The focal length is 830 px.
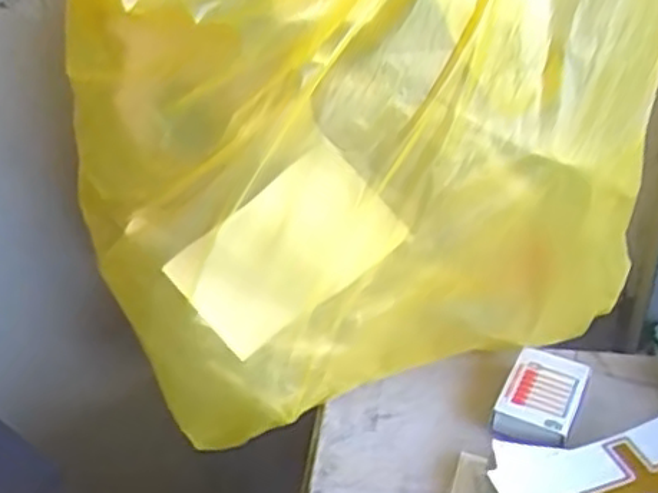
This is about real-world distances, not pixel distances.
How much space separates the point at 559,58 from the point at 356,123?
0.301ft

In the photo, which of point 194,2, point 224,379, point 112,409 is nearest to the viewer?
point 194,2

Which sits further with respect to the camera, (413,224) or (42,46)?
(42,46)

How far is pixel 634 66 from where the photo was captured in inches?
13.82

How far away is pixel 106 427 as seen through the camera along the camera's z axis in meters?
0.680

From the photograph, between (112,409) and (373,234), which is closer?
(373,234)

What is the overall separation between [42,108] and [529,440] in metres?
0.370

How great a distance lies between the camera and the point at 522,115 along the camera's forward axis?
346 mm

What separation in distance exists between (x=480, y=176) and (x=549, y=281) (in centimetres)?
7.8

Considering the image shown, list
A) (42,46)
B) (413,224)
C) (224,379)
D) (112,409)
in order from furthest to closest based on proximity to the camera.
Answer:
(112,409), (42,46), (224,379), (413,224)

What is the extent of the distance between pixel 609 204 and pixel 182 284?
7.71 inches

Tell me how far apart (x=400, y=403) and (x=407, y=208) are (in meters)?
0.118

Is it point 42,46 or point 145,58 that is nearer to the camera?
point 145,58

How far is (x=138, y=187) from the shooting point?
1.246 feet

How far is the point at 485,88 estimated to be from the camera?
0.339 meters

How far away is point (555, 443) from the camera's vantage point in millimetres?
381

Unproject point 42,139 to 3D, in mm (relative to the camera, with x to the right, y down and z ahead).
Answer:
(-189, -71, 559)

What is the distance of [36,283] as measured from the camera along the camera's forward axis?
2.025ft

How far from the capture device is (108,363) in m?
0.657

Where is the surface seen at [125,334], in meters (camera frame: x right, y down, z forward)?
(-0.157, 0.068, 0.648)

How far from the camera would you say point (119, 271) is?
40.8 centimetres

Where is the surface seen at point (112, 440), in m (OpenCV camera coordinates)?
(-0.176, 0.158, 0.685)

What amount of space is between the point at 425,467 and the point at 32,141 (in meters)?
0.343
